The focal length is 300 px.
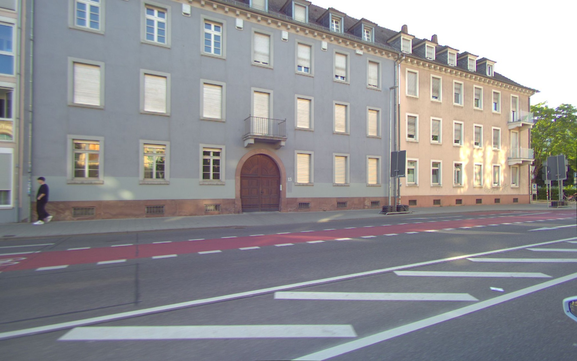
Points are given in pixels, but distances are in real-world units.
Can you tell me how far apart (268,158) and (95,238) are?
1063 centimetres

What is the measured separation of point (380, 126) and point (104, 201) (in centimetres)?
1812

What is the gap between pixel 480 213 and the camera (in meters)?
17.3

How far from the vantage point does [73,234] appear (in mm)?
9660

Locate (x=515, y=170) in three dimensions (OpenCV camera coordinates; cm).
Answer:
(2280, -122, 3004)

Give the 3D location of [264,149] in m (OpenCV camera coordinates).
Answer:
(-1.55, -1.94, 17.72)

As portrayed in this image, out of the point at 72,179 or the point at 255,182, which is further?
the point at 255,182

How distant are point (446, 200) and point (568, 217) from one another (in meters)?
10.8

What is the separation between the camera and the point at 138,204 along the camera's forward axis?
14.7 metres

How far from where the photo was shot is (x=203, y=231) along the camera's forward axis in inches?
401

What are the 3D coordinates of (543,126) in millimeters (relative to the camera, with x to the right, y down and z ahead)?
(35480, -7569, 41472)

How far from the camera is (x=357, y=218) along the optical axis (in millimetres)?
15085

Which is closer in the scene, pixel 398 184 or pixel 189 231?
pixel 189 231

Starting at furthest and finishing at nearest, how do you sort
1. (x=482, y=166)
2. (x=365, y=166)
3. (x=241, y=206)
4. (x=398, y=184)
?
(x=482, y=166), (x=398, y=184), (x=365, y=166), (x=241, y=206)

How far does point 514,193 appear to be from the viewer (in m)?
29.8

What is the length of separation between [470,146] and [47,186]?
99.2 feet

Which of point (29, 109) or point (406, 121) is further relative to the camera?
point (406, 121)

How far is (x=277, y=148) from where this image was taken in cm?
1813

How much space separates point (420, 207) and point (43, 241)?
20612mm

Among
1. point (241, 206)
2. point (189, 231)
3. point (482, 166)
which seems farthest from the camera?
point (482, 166)

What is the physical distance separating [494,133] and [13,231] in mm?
35190

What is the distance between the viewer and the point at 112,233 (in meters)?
9.92

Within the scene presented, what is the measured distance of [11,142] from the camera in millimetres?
12504
